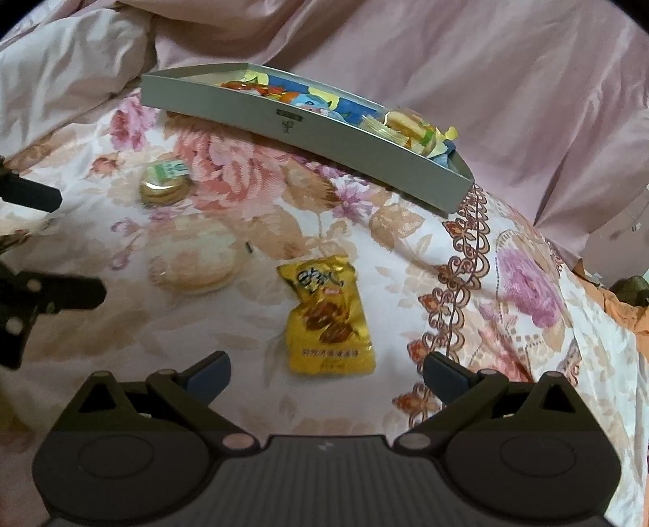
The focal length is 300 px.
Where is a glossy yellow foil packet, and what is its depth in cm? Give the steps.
Location: (327, 333)
Endpoints: (287, 322), (363, 313)
Apparent span = sqrt((363 - 287)^2 + (322 - 313)^2) = 77 px
Actual span: about 5.8 cm
Depth = focal length * actual span / apparent span = 300 * 5.8 / 77 = 22.6 cm
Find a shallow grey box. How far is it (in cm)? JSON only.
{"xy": [190, 90], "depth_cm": 22.0}
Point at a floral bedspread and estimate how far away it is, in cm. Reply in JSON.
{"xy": [471, 286], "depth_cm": 25.4}
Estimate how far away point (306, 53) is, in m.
0.450
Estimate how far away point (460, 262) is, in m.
0.244
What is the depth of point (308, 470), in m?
0.048
